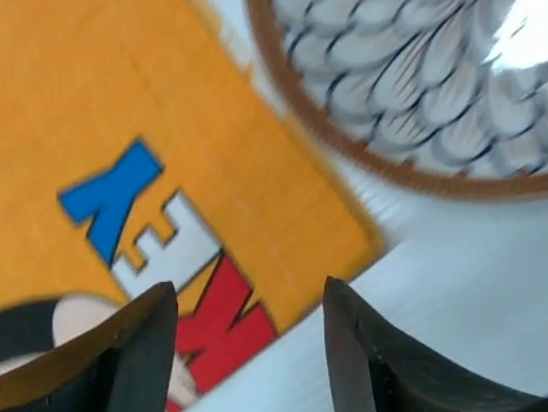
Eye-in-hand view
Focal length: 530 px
<question>Locate a plate with one point. If it isn't there, say 'can't see it'.</question>
<answer>(466, 48)</answer>
